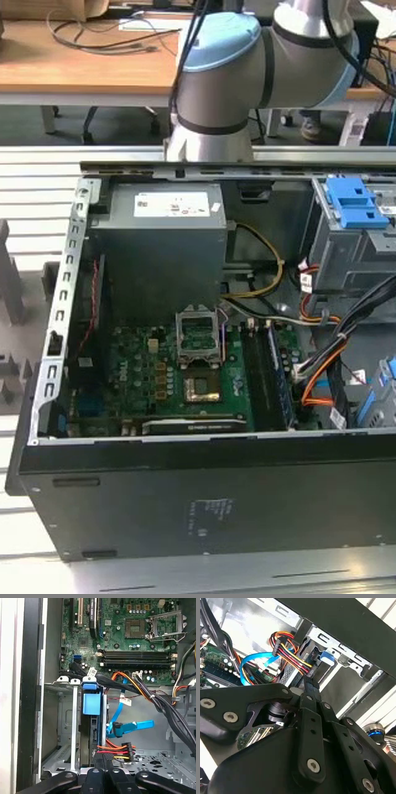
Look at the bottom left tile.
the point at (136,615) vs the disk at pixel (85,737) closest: The disk at pixel (85,737)
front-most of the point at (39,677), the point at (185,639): The point at (39,677)
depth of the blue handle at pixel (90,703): 8 inches
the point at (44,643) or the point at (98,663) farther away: The point at (98,663)
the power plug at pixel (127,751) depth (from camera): 8 inches
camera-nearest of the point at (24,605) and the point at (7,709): The point at (24,605)
